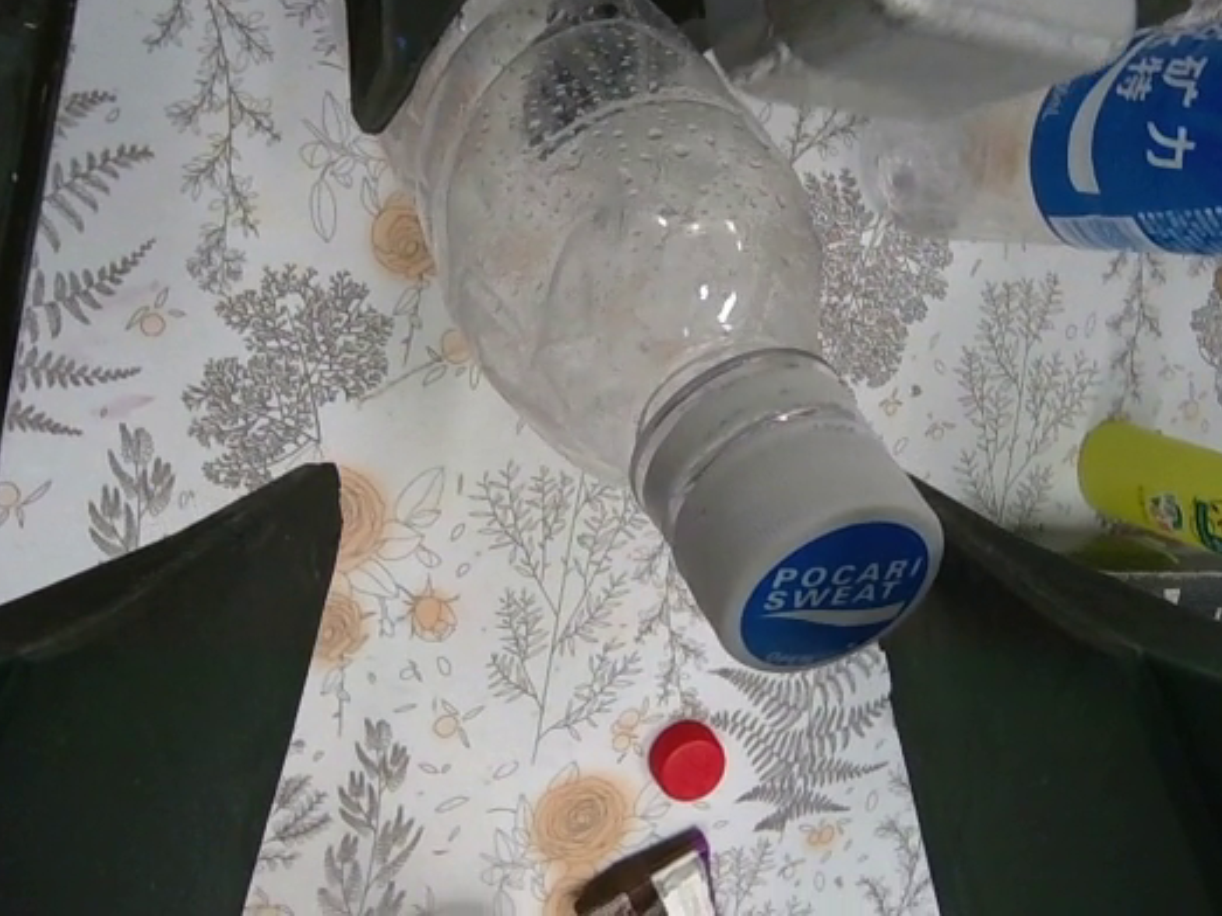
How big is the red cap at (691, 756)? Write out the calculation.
Physical size ≈ 3.1 cm
Edges: (661, 787), (714, 734)
Apparent size = sqrt((714 - 661)^2 + (787 - 734)^2) = 75 px
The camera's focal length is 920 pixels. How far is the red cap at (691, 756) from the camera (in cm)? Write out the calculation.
Distance = focal length * physical size / apparent size = 920 * 3.1 / 75 = 38.0 cm
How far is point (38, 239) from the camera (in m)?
0.289
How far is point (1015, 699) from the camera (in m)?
0.090
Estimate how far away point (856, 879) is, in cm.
43.9
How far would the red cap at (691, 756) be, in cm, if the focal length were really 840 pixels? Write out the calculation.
Distance = focal length * physical size / apparent size = 840 * 3.1 / 75 = 34.7 cm
